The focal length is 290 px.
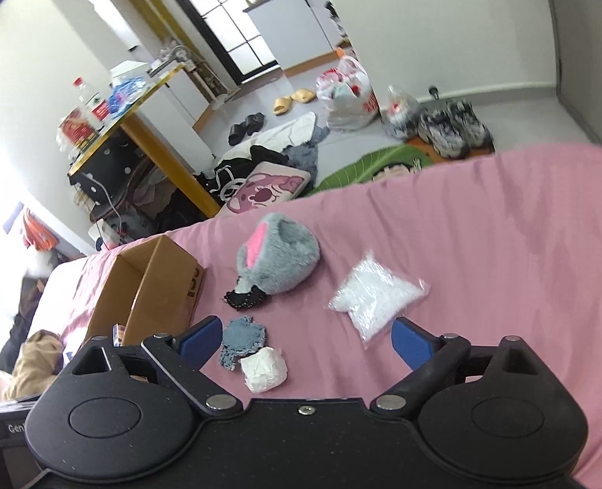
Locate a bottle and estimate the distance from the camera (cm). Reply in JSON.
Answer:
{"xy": [84, 97], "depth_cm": 64.9}

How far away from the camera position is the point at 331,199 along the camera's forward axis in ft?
1.26

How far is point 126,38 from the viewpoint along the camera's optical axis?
1858mm

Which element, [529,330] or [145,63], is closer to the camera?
[529,330]

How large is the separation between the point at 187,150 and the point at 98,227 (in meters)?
0.72

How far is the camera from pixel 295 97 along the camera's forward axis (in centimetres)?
176.0

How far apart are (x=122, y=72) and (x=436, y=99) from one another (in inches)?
45.69

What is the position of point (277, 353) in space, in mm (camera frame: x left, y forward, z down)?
(24, 279, 111)

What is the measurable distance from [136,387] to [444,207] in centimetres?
31.7

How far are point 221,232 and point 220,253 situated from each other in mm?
43

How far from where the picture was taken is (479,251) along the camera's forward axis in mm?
240

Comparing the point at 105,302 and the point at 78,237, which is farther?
the point at 78,237

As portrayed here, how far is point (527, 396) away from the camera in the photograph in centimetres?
4.5

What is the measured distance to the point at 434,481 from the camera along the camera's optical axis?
1.24 inches

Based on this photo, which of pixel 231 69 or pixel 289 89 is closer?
pixel 289 89

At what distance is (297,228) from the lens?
327 millimetres

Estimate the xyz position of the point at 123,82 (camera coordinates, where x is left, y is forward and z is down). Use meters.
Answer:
(0.513, 0.615, -0.470)

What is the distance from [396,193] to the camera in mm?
338
